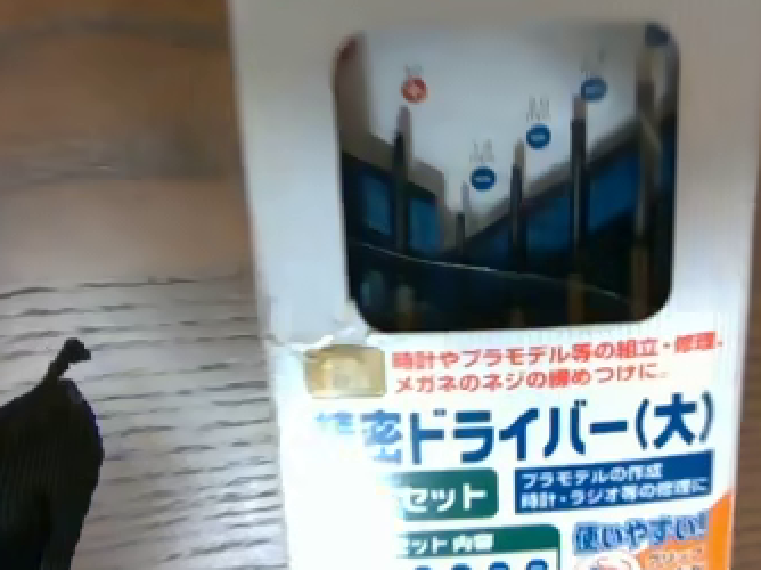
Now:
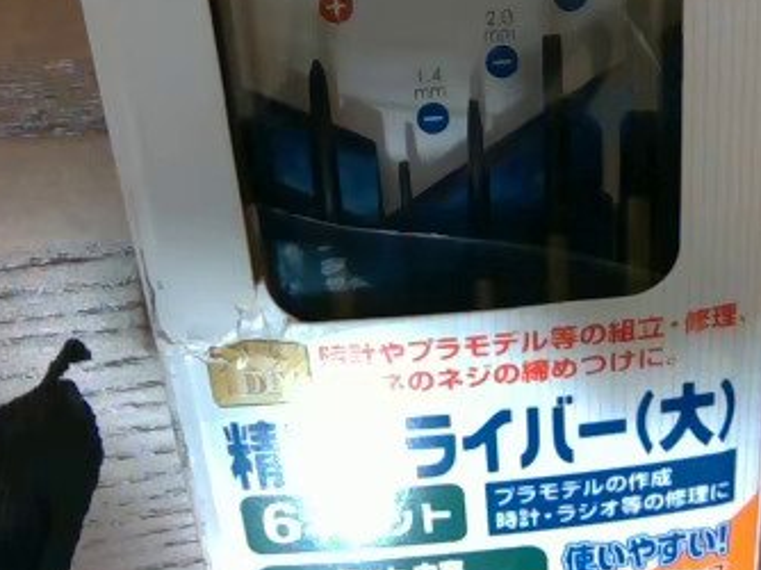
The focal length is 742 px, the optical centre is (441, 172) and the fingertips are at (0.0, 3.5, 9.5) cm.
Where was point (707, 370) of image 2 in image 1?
[692, 383]
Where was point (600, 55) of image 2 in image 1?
[615, 135]
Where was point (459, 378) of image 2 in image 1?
[499, 381]
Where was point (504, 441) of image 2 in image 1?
[531, 434]
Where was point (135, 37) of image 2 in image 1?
[276, 111]
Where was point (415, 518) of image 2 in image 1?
[457, 496]
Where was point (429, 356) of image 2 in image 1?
[477, 363]
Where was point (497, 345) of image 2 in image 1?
[530, 356]
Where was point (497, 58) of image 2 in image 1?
[535, 134]
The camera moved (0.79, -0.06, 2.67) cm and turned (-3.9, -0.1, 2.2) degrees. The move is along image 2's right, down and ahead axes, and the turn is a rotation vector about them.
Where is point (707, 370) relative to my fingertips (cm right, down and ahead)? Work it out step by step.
In image 1: (692, 383)
Lens distortion: small
Without the rotation = (692, 383) rotated by (3.9, 0.1, -2.2) degrees = (696, 320)
Shift in y = 320 - 370 = -50 px
Pixels from centre = 320 - 172 = 148 px
Depth = (focal length × move down - pixels from centre × move ahead) / shift = (742 × (-0.06) - 148 × 2.67) / (-50) = (-44.52 - 395.16) / (-50) = -439.68 / (-50) = 8.8 cm
Right of the camera = (x - centre x) × depth / focal length = (707 - 441) × 8.8 / 742 = 3.2 cm
Down from the camera = (y - centre y) × depth / focal length = (370 - 172) × 8.8 / 742 = 2.3 cm
From the fingertips = (right, down, depth) - fingertips = (3.2, 2.3, 8.8) - (0.0, 3.5, 9.5) = (3.2, -1.2, -0.7) cm
Between the fingers? maybe
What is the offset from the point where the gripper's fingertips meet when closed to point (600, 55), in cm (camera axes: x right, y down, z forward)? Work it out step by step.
In image 1: (615, 135)
Lens distortion: small
Without the rotation = (615, 135) rotated by (3.9, 0.1, -2.2) degrees = (615, 77)
Shift in y = 77 - 55 = 22 px
Pixels from centre = 77 - 172 = -95 px
Depth = (focal length × move down - pixels from centre × move ahead) / shift = (742 × (-0.06) - (-95) × 2.67) / 22 = (-44.52 - (-253.65)) / 22 = 209.13 / 22 = 9.5 cm
Right of the camera = (x - centre x) × depth / focal length = (600 - 441) × 9.5 / 742 = 2.0 cm
Down from the camera = (y - centre y) × depth / focal length = (55 - 172) × 9.5 / 742 = -1.5 cm
From the fingertips = (right, down, depth) - fingertips = (2.0, -1.5, 9.5) - (0.0, 3.5, 9.5) = (2.0, -5.0, 0.0) cm
Between the fingers? no
